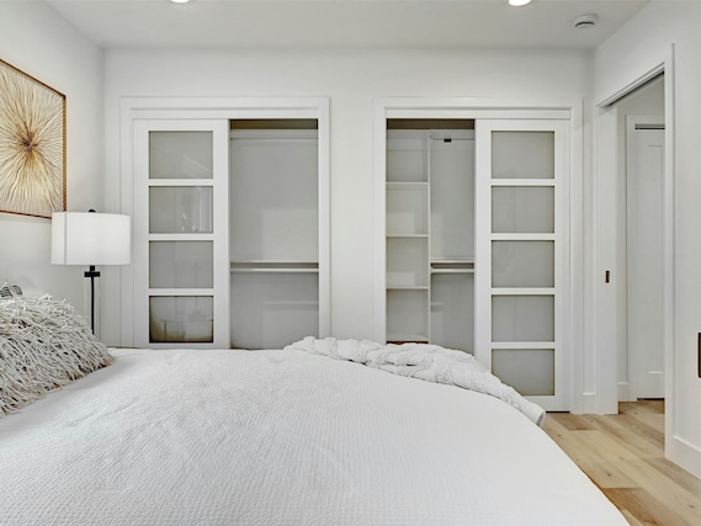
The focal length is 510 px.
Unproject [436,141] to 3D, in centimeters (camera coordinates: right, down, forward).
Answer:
(78, -111, 464)

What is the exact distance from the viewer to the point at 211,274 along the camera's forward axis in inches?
151

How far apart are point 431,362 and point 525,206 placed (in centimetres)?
237

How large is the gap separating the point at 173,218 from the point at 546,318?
2.90 meters

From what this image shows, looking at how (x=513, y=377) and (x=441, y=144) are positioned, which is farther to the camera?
(x=441, y=144)

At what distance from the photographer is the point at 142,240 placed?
380 cm

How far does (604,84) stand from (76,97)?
358 cm

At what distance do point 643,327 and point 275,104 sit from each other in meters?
3.45

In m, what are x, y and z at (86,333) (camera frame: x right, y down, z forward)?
(-0.89, 0.24, 1.75)

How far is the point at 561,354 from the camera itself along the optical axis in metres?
3.82

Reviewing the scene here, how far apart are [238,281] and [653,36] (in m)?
3.67

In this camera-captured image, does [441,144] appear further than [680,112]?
Yes

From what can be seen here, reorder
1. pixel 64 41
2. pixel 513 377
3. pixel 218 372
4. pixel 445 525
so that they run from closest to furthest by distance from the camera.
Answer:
pixel 445 525 → pixel 218 372 → pixel 64 41 → pixel 513 377

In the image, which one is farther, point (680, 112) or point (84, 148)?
point (84, 148)

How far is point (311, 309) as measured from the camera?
4788 mm

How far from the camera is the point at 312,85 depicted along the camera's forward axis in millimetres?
3729

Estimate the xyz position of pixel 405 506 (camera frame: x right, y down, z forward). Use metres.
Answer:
(0.09, 0.39, 0.82)

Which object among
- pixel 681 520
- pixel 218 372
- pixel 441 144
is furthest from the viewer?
pixel 441 144

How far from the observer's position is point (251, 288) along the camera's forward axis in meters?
4.78

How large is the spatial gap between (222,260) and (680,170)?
2.96 m

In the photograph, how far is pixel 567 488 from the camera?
94 cm

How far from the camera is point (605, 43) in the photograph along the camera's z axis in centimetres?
355

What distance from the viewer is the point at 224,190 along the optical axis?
3796 mm
